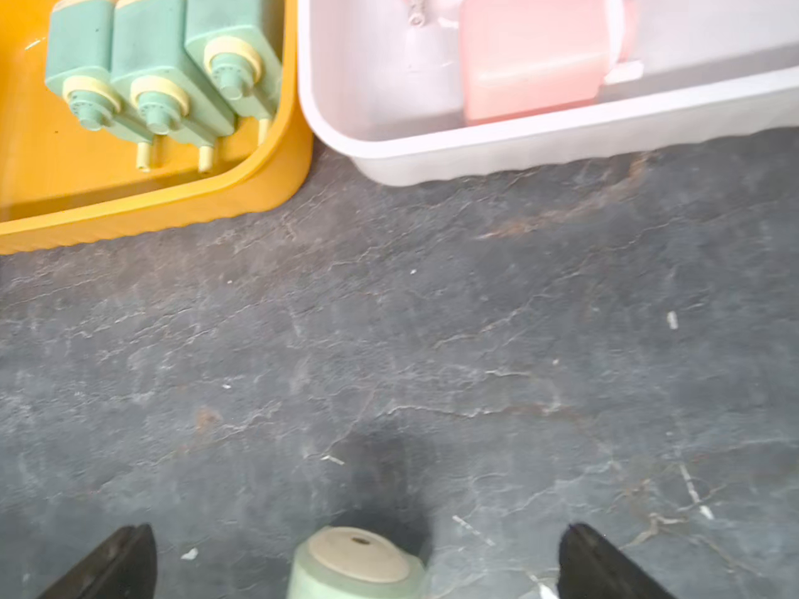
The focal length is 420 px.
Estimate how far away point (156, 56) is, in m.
0.265
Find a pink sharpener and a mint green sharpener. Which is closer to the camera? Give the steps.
Pink sharpener: at (545, 27), depth: about 19.5 cm
Mint green sharpener: at (160, 81), depth: about 27.0 cm
Depths: 19.5 < 27.0
Answer: pink sharpener
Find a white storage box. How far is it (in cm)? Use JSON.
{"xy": [796, 27], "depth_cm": 23.4}
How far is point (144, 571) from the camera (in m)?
0.091
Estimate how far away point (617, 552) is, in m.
0.080
